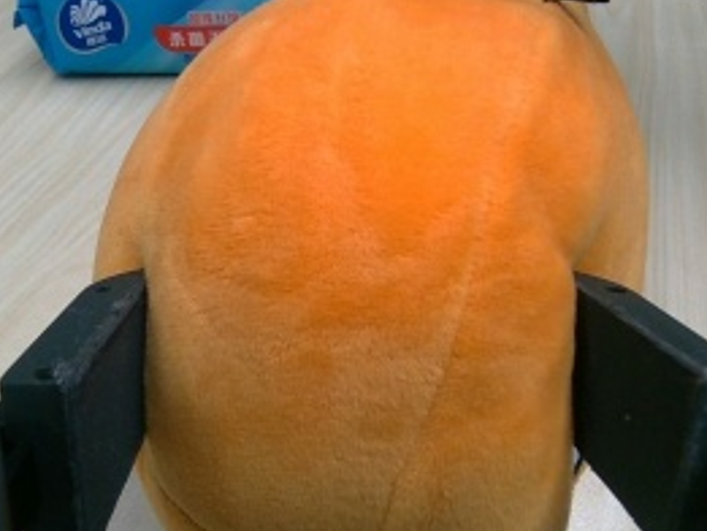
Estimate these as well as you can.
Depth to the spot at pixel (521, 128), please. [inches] 3.0in.
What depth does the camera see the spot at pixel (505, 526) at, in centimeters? 7.4cm.
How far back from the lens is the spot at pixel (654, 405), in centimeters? 7.4cm.
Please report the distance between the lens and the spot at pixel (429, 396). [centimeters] 7.0cm.
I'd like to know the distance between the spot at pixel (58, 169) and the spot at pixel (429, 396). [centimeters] 23.6cm.
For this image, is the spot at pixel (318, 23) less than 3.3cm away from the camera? No.
